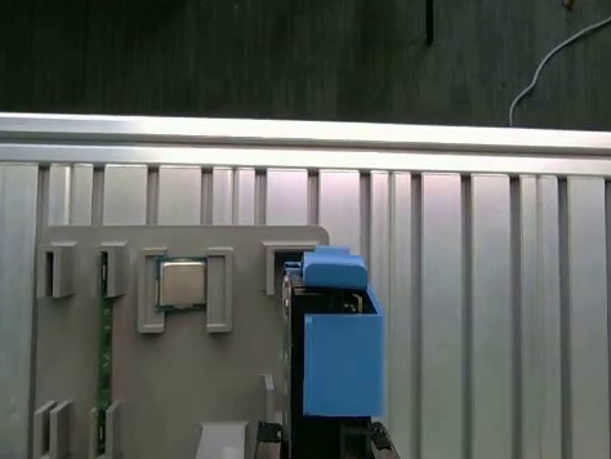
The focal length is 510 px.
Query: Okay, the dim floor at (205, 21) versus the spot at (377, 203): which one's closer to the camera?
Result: spot at (377, 203)
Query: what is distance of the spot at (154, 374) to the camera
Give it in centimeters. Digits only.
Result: 35.8
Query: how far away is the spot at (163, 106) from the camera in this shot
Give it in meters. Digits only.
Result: 1.164
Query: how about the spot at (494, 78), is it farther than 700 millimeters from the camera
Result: yes
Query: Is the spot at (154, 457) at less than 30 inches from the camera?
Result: yes
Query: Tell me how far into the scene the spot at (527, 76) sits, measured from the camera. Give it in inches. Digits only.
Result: 49.9
